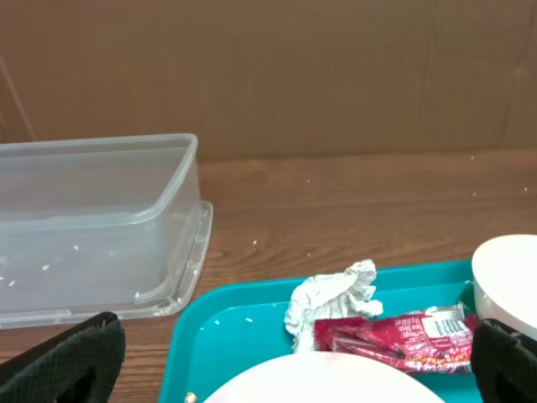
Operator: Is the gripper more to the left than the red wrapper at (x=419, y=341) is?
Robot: yes
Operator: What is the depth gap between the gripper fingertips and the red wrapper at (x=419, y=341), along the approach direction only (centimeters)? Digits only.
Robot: 12.9
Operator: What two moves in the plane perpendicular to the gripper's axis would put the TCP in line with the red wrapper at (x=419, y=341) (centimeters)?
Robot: right by 9.0, down by 14.0
